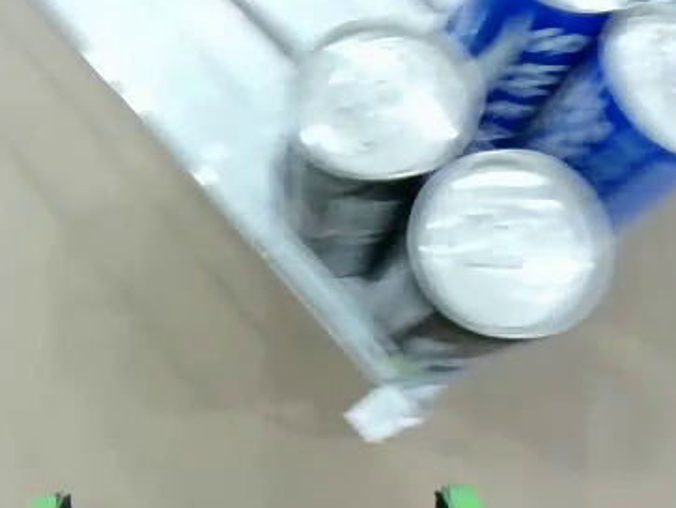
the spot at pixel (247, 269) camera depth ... 29.6 centimeters
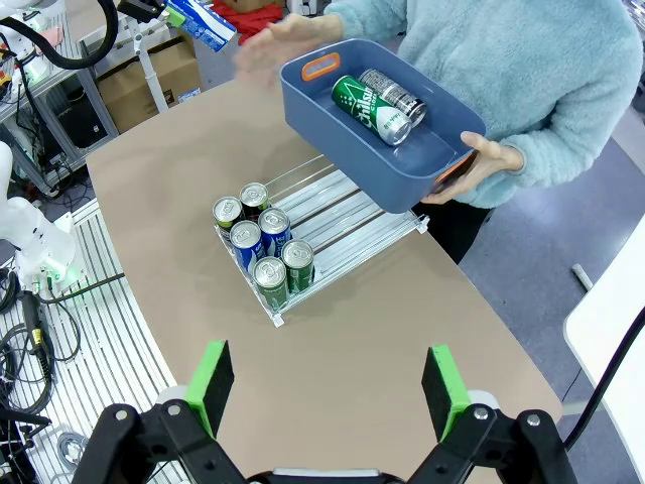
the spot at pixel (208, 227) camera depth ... 74.6 centimeters
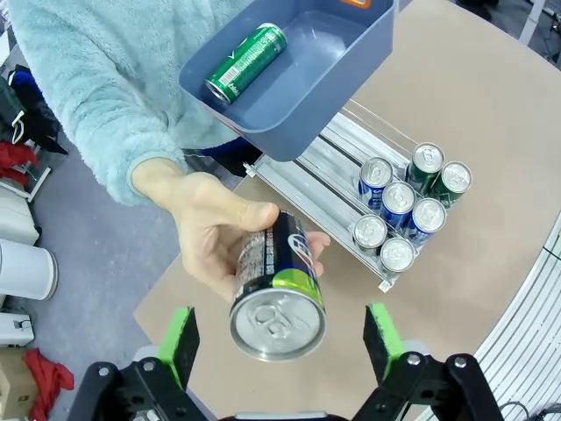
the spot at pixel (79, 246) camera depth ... 187.6 centimeters
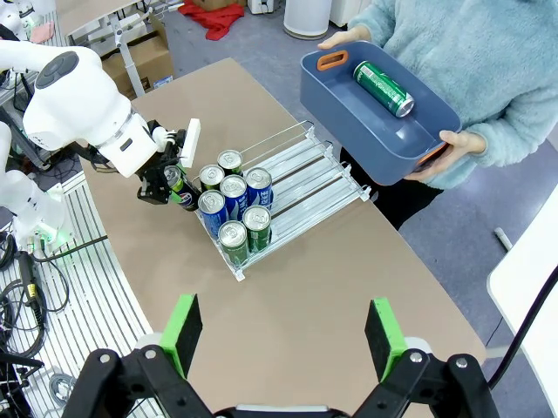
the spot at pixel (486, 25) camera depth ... 40.0 centimeters
